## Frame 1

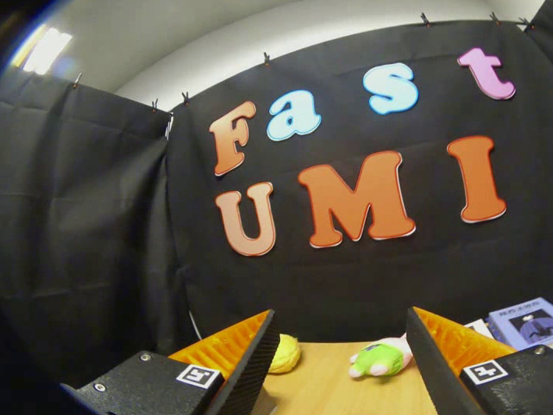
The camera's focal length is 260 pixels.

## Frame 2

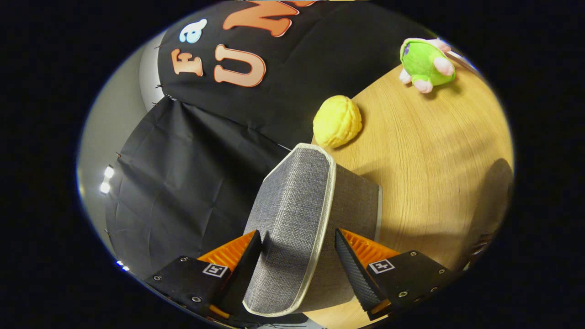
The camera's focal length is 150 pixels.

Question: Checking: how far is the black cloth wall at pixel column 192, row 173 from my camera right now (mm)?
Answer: 785

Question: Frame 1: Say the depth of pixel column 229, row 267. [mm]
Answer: 1126

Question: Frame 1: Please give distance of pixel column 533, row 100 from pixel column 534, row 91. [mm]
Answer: 55

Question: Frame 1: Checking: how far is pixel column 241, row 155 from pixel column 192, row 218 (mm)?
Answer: 441

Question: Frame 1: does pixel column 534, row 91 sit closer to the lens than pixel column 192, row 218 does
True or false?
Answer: True

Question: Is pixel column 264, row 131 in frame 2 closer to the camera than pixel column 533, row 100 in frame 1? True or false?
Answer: False

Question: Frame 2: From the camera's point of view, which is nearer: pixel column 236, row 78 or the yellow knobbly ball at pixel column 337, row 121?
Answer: yellow knobbly ball at pixel column 337, row 121

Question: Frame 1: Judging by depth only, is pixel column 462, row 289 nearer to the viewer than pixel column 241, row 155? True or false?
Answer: True

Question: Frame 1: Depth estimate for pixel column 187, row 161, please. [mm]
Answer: 1289

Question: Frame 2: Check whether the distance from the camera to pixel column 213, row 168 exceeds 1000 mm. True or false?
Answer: False

